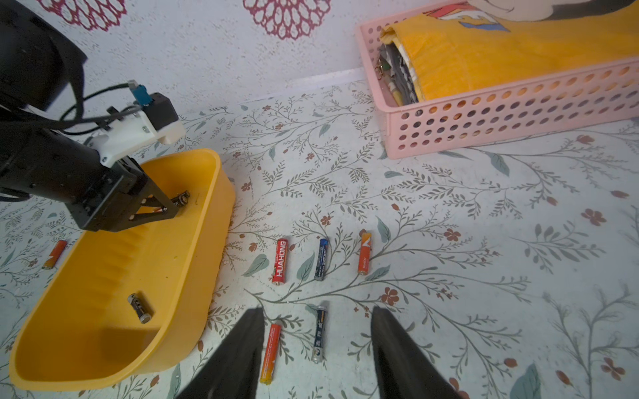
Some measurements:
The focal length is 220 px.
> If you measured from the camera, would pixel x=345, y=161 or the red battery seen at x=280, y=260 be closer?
The red battery seen at x=280, y=260.
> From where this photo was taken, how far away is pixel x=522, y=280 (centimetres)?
About 20.0 centimetres.
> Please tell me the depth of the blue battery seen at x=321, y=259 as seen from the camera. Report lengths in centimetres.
About 24.3 centimetres.
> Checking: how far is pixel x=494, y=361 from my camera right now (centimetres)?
About 17.5 centimetres.
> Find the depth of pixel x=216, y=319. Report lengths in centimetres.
About 24.1 centimetres.
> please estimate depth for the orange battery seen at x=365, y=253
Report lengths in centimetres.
About 23.6 centimetres.
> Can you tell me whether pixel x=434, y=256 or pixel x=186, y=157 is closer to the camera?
Pixel x=434, y=256.
